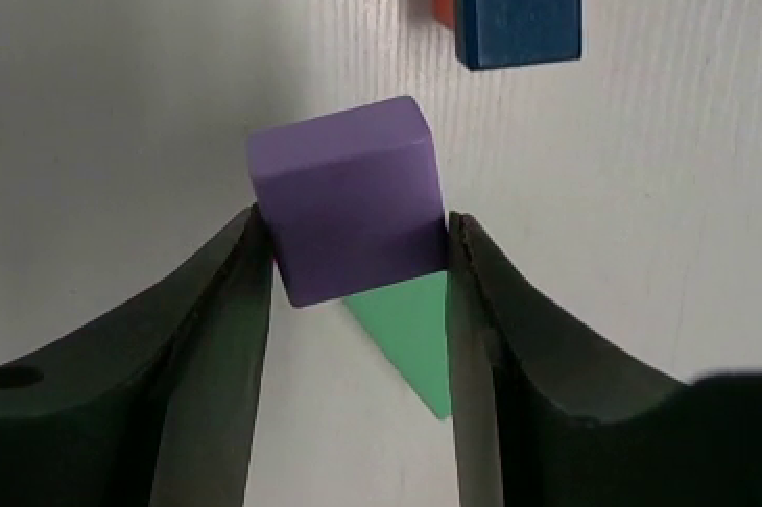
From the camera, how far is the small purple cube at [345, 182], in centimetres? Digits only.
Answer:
13.6
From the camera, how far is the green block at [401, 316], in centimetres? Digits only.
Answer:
23.0
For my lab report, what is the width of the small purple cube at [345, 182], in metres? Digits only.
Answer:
0.030
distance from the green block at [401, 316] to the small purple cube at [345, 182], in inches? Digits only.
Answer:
4.1
